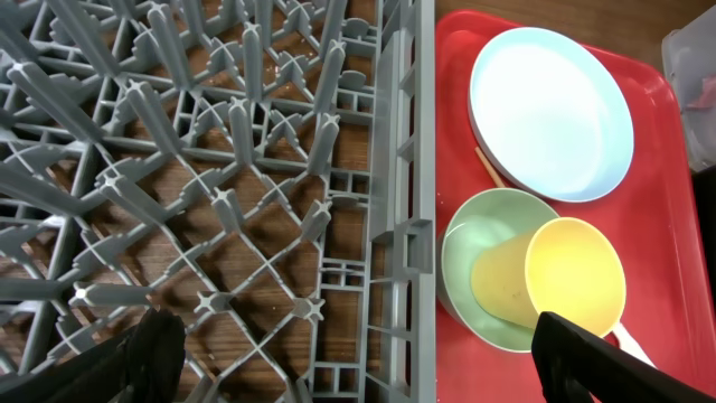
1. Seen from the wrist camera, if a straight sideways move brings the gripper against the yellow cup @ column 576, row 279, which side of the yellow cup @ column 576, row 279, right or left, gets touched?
Left
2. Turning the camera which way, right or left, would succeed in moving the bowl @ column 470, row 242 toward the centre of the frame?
Right
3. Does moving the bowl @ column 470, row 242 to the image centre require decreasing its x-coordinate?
Yes
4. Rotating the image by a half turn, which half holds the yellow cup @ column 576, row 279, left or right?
Left
